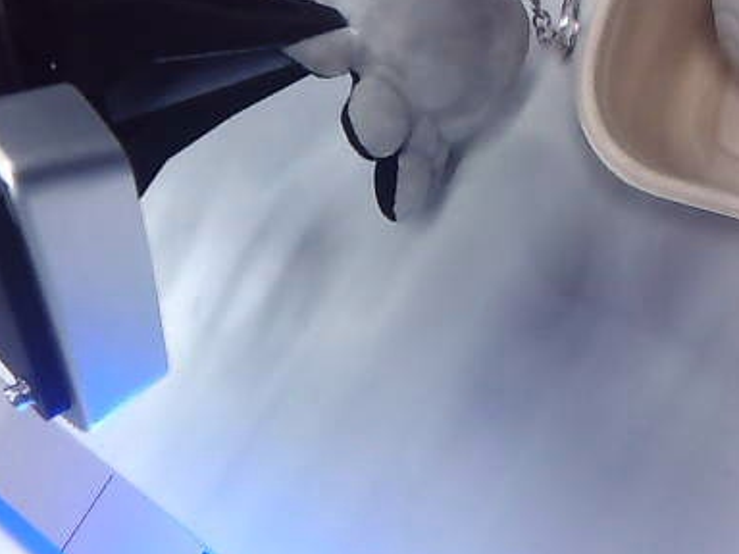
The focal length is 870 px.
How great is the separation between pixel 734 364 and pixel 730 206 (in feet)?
0.194

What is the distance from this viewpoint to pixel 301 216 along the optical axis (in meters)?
0.327

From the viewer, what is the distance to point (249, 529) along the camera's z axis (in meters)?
0.299

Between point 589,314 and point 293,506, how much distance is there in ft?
0.388

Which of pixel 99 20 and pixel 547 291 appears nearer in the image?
pixel 99 20

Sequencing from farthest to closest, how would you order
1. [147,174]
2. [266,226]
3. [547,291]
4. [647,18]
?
[266,226] > [547,291] > [647,18] > [147,174]

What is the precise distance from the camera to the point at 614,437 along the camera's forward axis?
0.873 feet

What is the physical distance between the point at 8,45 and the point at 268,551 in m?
0.180

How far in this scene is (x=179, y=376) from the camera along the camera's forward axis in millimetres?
326

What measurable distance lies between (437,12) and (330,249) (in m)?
0.105

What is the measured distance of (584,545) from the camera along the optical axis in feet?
0.853

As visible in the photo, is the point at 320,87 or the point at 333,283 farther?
the point at 320,87

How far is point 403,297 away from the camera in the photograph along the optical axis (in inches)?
11.96

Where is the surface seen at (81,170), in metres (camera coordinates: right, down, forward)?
(-0.049, -0.018, 0.151)

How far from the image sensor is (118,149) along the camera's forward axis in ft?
0.512

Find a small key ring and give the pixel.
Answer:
(570,6)

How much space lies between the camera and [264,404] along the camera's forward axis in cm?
31.0

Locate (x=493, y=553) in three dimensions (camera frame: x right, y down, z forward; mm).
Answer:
(39, 86, 268)
